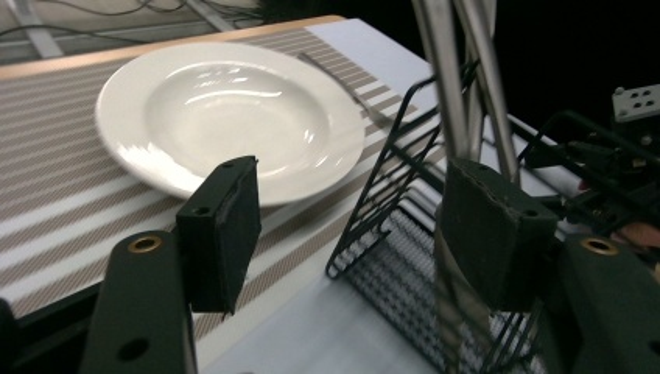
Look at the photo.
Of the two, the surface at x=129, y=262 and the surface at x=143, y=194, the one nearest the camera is the surface at x=129, y=262.
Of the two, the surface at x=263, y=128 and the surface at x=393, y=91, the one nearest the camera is the surface at x=263, y=128.
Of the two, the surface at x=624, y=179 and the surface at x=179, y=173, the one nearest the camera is the surface at x=179, y=173.
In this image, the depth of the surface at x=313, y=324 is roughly 0.211 m.
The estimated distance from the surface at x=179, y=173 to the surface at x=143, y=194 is 0.041 m.
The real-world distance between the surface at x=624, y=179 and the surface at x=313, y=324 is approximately 0.286 m.
